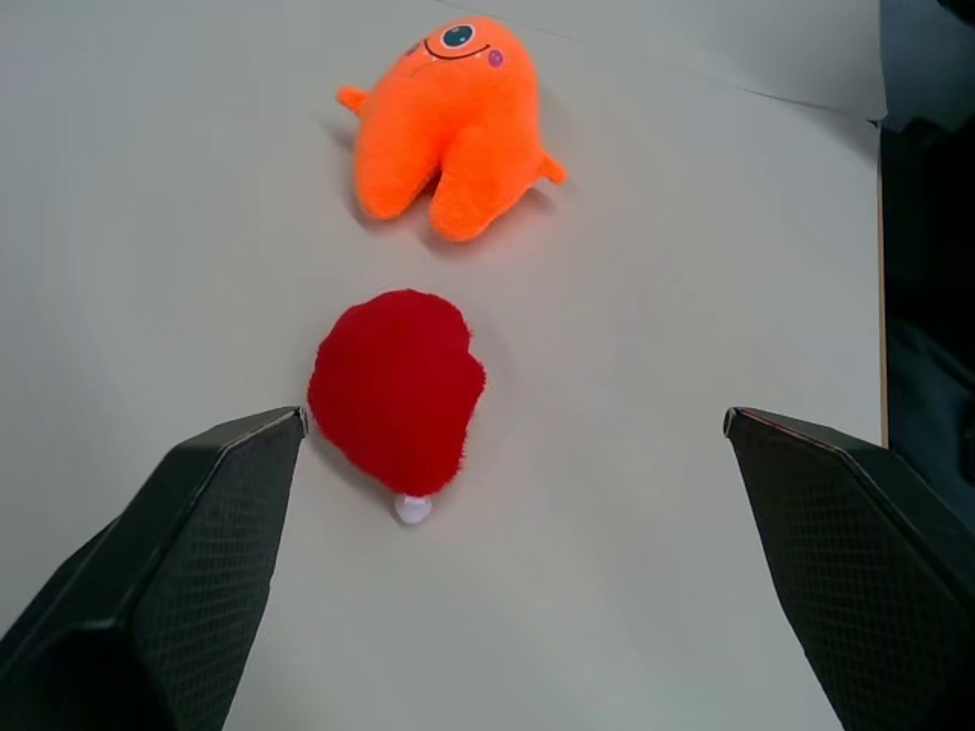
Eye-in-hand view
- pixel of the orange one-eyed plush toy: x=448, y=122
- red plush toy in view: Y
